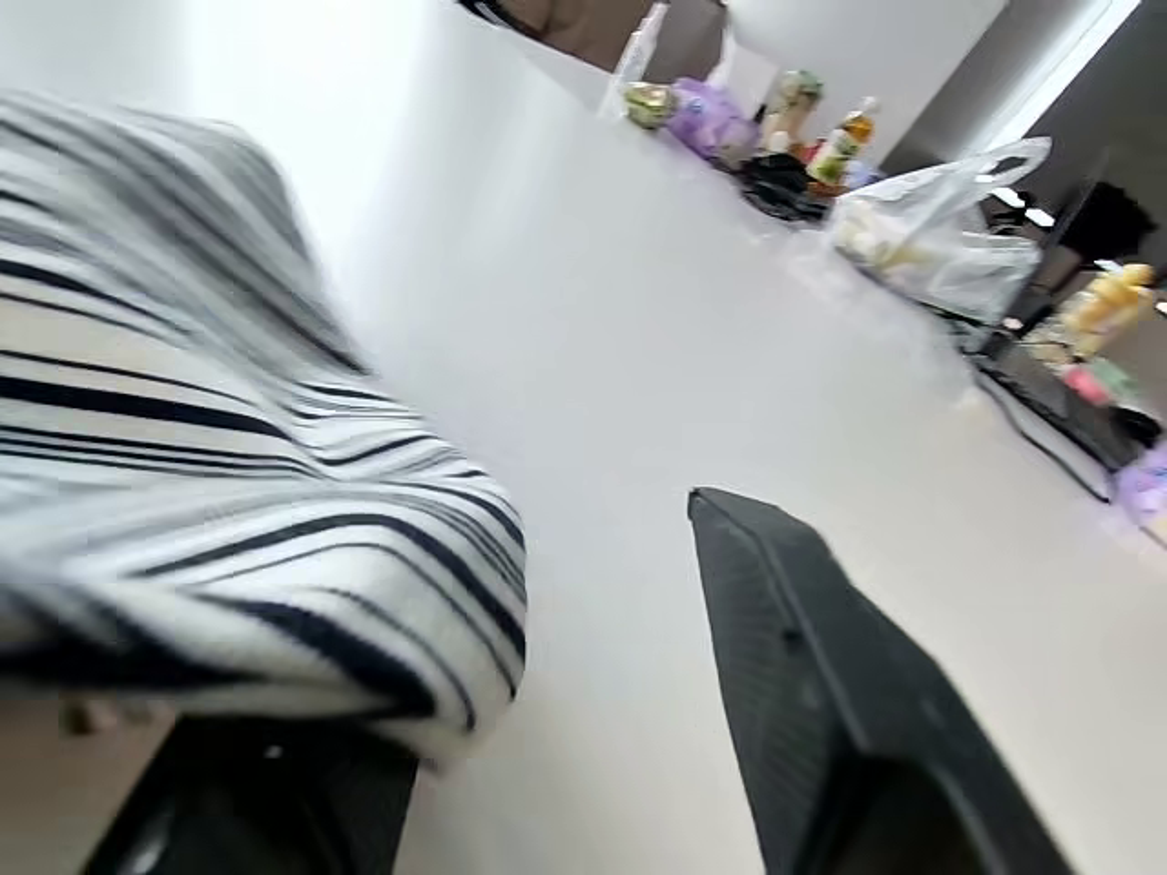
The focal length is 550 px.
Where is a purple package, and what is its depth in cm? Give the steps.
Pixel: (712, 126)
Edges: (672, 85), (736, 148)
Apparent size = sqrt((736 - 672)^2 + (148 - 85)^2) = 90 px
Real size ≈ 12.6 cm
Depth = focal length * real size / apparent size = 550 * 12.6 / 90 = 77.0 cm
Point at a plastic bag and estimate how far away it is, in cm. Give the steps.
Pixel: (908, 228)
Edges: (932, 168), (976, 318)
Apparent size = sqrt((976 - 932)^2 + (318 - 168)^2) = 156 px
Real size ≈ 20.7 cm
Depth = focal length * real size / apparent size = 550 * 20.7 / 156 = 73.0 cm
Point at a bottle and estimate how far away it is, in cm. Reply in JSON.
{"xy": [836, 154], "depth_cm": 98.1}
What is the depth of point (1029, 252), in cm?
68.7
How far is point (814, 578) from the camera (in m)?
0.07
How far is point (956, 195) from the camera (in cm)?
71.2
